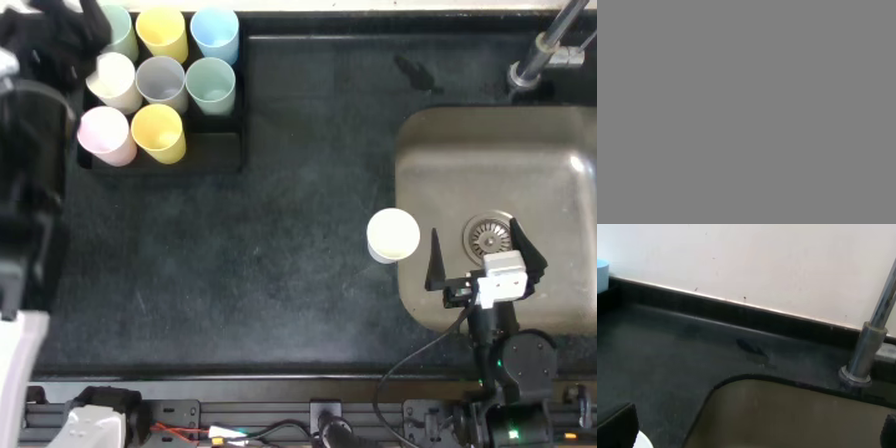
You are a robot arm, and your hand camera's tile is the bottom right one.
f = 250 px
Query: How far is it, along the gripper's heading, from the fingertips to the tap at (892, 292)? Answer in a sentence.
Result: The forward offset of the tap at (892, 292) from the gripper's fingertips along the gripper's axis is 265 mm.
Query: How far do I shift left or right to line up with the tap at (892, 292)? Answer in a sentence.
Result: The off-center distance of the tap at (892, 292) from the gripper centerline is 177 mm right.
